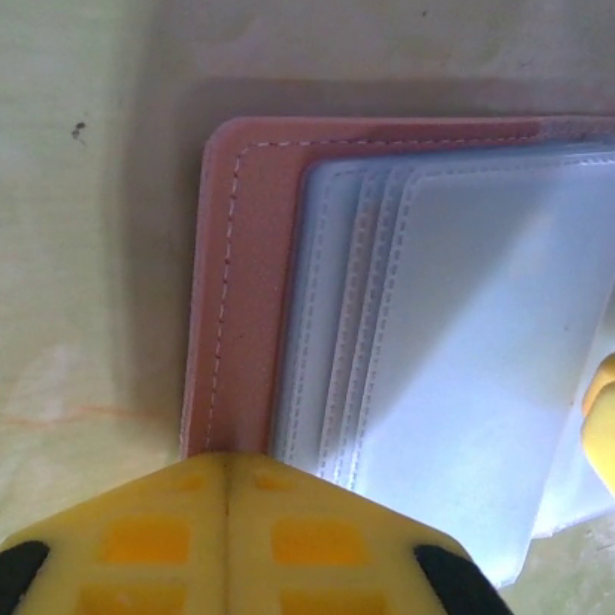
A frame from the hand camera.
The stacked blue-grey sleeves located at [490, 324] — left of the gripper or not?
no
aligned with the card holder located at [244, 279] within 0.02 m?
no
